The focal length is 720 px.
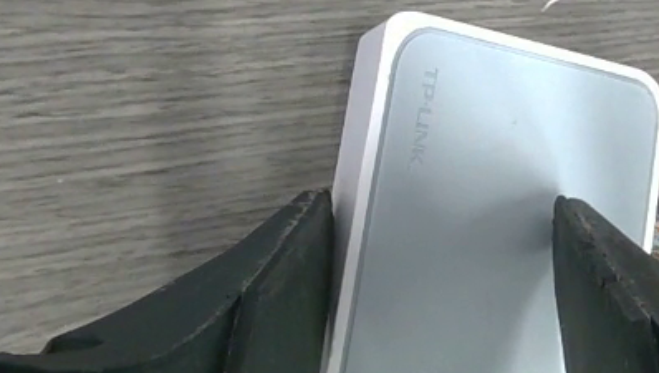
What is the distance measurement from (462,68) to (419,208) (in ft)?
0.094

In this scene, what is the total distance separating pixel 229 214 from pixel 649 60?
0.113 meters

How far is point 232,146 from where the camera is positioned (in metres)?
0.155

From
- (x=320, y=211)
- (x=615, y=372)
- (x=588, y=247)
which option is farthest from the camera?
(x=320, y=211)

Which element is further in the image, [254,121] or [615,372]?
[254,121]

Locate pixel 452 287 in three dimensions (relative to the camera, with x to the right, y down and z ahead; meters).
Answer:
(0.025, 0.020, 0.141)

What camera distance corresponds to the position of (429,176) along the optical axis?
0.139 m

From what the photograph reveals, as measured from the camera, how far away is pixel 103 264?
5.93 inches

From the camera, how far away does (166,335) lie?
81 millimetres

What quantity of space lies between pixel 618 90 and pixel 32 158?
0.392 feet

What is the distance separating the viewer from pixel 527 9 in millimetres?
168

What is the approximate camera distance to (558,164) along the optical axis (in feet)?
0.477

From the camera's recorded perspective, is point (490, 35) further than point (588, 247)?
Yes

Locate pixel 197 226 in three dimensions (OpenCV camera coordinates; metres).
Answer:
(-0.026, 0.008, 0.154)

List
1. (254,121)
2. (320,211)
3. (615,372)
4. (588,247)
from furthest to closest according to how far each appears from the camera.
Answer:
(254,121) → (320,211) → (588,247) → (615,372)

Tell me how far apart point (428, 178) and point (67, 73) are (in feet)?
0.239

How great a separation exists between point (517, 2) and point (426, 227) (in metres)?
0.066

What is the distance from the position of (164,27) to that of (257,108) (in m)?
0.025

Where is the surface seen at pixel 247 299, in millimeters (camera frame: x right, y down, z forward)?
(-10, 14, 93)

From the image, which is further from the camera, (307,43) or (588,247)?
(307,43)

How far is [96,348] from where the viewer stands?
0.248 ft

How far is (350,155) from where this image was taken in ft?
0.470

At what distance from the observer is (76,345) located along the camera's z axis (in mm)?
78
